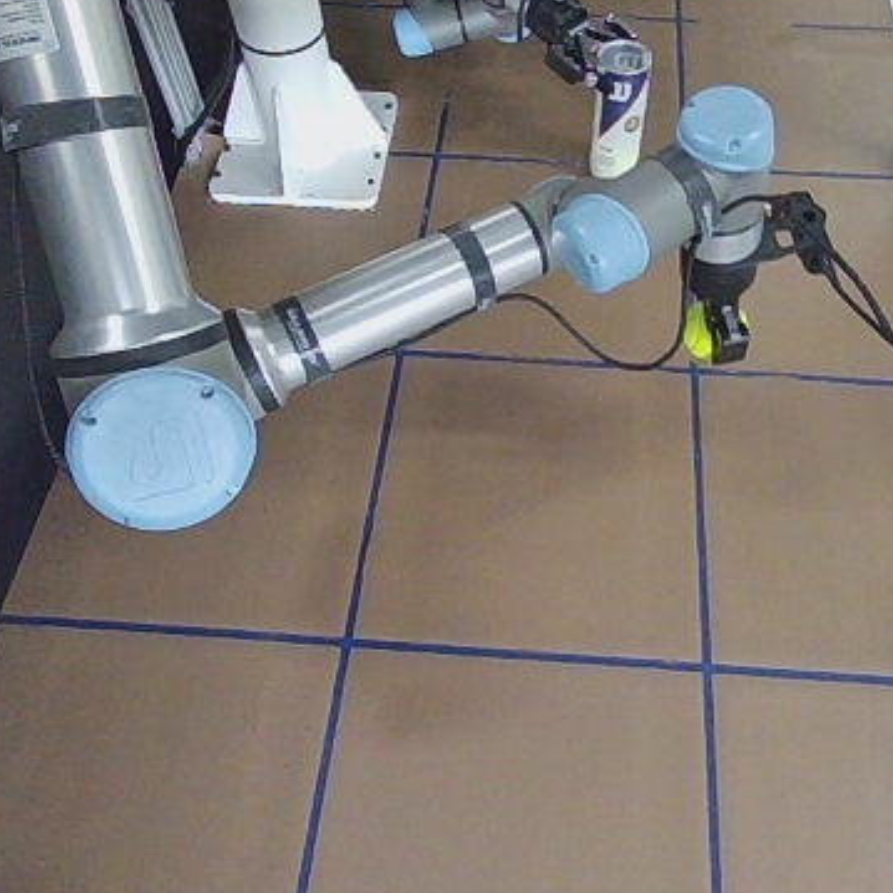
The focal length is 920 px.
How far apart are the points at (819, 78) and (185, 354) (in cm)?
134.8
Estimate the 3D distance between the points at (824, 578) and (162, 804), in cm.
75.5
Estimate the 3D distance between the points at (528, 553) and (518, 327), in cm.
34.4
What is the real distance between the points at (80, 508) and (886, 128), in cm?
134.1
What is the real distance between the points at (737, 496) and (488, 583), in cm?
32.5
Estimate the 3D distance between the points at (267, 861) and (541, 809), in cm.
27.2
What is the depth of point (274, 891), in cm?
88.5
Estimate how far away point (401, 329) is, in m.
0.800
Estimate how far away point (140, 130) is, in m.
0.593
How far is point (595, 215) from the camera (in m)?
1.403
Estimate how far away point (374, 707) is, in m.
0.981
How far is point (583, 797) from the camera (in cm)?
93.0
